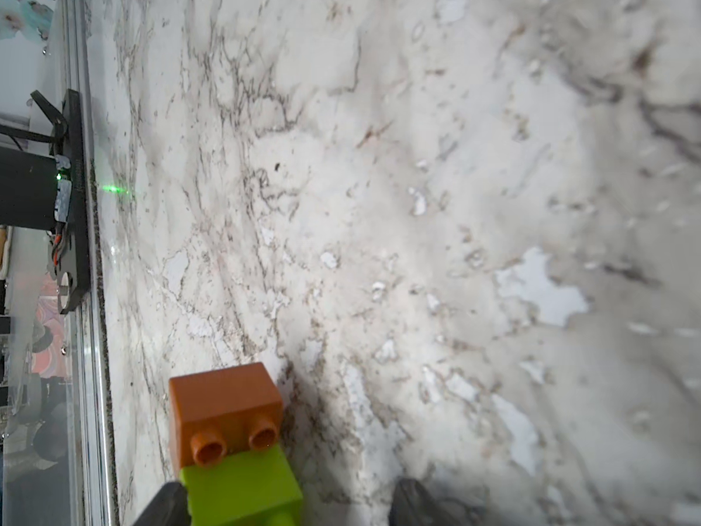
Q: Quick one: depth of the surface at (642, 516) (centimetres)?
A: The camera is 7.4cm from the surface at (642, 516).
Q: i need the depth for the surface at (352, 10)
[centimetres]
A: I'd say 12.7cm.
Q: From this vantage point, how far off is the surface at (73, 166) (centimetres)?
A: 32.0cm.
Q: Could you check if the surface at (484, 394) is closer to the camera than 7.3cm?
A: no
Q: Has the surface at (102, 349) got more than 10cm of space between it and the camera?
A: yes
